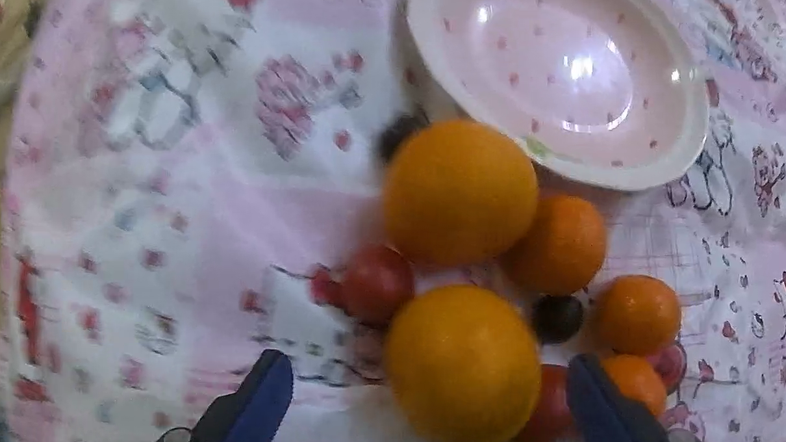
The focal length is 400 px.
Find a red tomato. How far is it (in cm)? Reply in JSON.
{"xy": [380, 277], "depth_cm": 15.4}
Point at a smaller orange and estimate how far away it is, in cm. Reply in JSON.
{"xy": [560, 253], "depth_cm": 15.9}
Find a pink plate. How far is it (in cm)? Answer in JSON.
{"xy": [539, 39], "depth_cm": 22.5}
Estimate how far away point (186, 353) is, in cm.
13.6
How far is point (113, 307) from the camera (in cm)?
12.9
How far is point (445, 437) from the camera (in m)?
0.129
